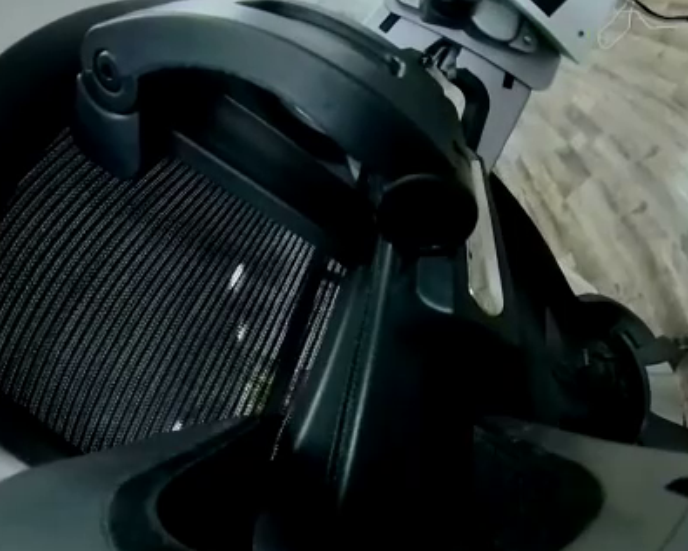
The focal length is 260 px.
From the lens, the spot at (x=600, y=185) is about 1.114 m away.
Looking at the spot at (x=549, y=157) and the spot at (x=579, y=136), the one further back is the spot at (x=549, y=157).
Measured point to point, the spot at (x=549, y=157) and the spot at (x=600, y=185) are 0.618 m apart.
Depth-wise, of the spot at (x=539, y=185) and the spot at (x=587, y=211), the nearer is the spot at (x=587, y=211).
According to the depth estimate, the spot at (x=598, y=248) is 1.050 m from the camera.
